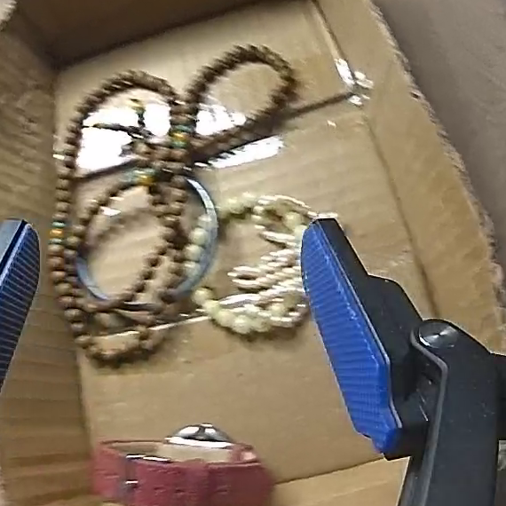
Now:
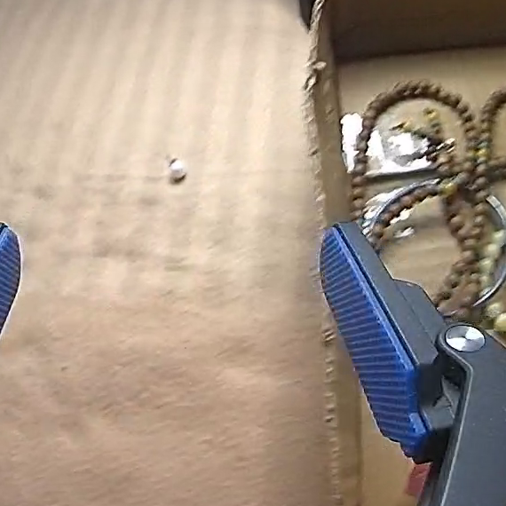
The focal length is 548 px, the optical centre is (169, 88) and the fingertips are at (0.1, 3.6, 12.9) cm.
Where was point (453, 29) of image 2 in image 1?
[169, 9]
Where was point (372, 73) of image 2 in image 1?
[93, 71]
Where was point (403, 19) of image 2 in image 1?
[105, 14]
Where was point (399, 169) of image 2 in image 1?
[109, 165]
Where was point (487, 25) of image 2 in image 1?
out of view
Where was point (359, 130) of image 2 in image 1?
[66, 134]
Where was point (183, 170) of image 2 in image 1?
out of view
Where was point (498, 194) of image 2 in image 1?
[205, 175]
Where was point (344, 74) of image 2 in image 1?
[63, 78]
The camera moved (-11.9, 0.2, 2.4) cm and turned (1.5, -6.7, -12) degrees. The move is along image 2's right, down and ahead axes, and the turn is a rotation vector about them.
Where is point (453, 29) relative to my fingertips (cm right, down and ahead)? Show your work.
In image 1: (169, 9)
Lens distortion: too large to triangulate
Depth ≈ 27.6 cm
Right of the camera ≈ 15.9 cm
Down from the camera ≈ -3.3 cm
From the fingertips = (right, down, depth) - fingertips = (15.9, -3.3, 27.6) - (0.1, 3.6, 12.9) = (15.8, -6.9, 14.7) cm
Would closing now pinch that exact spot? no
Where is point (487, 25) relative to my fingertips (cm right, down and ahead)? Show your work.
In image 1: out of view, so can't triangulate
Depth ≈ 26.9 cm
Right of the camera ≈ 17.9 cm
Down from the camera ≈ -3.5 cm
From the fingertips = (right, down, depth) - fingertips = (17.9, -3.5, 26.9) - (0.1, 3.6, 12.9) = (17.8, -7.1, 14.0) cm
Would closing now pinch that exact spot? no
